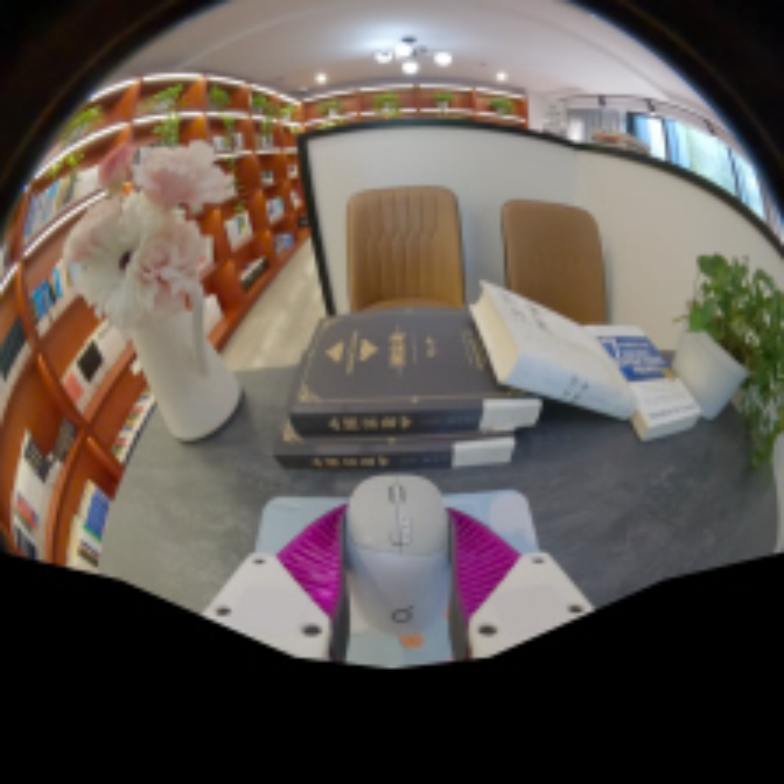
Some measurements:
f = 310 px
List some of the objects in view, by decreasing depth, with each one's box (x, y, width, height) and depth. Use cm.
1. brown leather chair: [346, 186, 120, 126], 100.8 cm
2. brown leather chair: [500, 200, 106, 126], 78.6 cm
3. dark gray hardcover book: [287, 308, 255, 130], 30.3 cm
4. white flower vase: [130, 312, 112, 129], 30.2 cm
5. dark gray hardcover book: [273, 424, 241, 45], 28.7 cm
6. light blue mouse pad: [256, 490, 283, 178], 25.2 cm
7. white book: [469, 280, 168, 140], 25.1 cm

